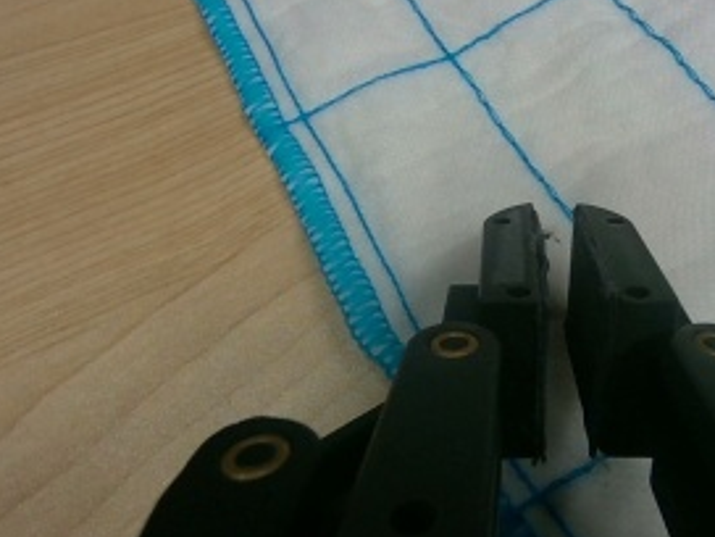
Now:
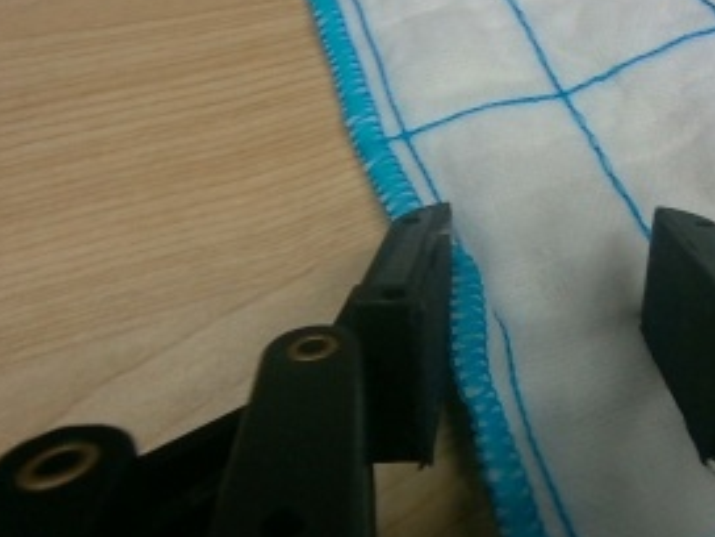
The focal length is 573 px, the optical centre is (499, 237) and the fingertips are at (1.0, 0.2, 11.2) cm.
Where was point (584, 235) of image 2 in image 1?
[476, 186]
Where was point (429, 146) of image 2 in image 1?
[326, 123]
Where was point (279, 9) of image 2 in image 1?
[170, 18]
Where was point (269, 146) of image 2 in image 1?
[179, 147]
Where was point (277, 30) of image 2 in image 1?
[170, 39]
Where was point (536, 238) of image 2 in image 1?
[430, 196]
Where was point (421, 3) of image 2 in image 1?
out of view
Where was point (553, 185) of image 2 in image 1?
[445, 145]
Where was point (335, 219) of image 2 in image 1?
[252, 204]
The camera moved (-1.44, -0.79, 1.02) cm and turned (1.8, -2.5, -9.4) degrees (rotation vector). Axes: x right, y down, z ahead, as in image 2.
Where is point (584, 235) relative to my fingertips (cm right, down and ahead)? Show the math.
Match in image 1: (476, 186)
Lens distortion: small
Without the rotation = (476, 186) rotated by (-1.8, 2.5, 9.4) degrees = (508, 203)
Parallax in x = 508 - 584 = -76 px
Pixels from centre = 508 - 499 = 9 px
Depth = (focal length · move right - pixels from centre · move ahead) / parallax = (573 · (-1.44) - 9 · 1.02) / (-76) = (-825.12 - 9.18) / (-76) = -834.3 / (-76) = 11.0 cm
Right of the camera = (x - centre x) · depth / focal length = (584 - 499) · 11.0 / 573 = 1.6 cm
Down from the camera = (y - centre y) · depth / focal length = (235 - 237) · 11.0 / 573 = 0.0 cm
Offset = (right, down, depth) - fingertips = (1.6, 0.0, 11.0) - (1.0, 0.2, 11.2) = (0.6, -0.2, -0.2) cm
Between the fingers? yes
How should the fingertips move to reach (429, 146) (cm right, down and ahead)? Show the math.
Match in image 1: (326, 123)
Lens distortion: small
Without the rotation = (326, 123) rotated by (-1.8, 2.5, 9.4) degrees = (373, 119)
Parallax in x = 373 - 429 = -56 px
Pixels from centre = 373 - 499 = -126 px
Depth = (focal length · move right - pixels from centre · move ahead) / parallax = (573 · (-1.44) - (-126) · 1.02) / (-56) = (-825.12 - (-128.52)) / (-56) = -696.6 / (-56) = 12.4 cm
Right of the camera = (x - centre x) · depth / focal length = (429 - 499) · 12.4 / 573 = -1.5 cm
Down from the camera = (y - centre y) · depth / focal length = (146 - 237) · 12.4 / 573 = -2.0 cm
Offset = (right, down, depth) - fingertips = (-1.5, -2.0, 12.4) - (1.0, 0.2, 11.2) = (-2.5, -2.2, 1.2) cm
Between the fingers? no
